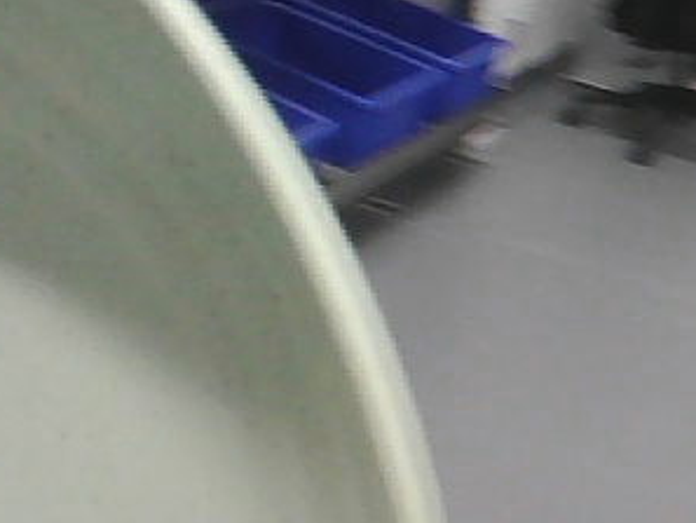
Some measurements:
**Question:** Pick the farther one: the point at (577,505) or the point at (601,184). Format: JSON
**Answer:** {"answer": "point at (601,184)"}

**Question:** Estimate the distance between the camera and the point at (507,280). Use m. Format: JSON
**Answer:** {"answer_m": 2.50}

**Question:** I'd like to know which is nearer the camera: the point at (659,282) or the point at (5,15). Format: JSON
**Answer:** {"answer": "point at (5,15)"}

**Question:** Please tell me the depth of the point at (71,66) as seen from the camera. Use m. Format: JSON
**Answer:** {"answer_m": 0.13}

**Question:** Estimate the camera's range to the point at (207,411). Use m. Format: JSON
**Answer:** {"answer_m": 0.14}

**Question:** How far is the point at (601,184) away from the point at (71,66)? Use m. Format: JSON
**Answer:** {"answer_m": 3.01}

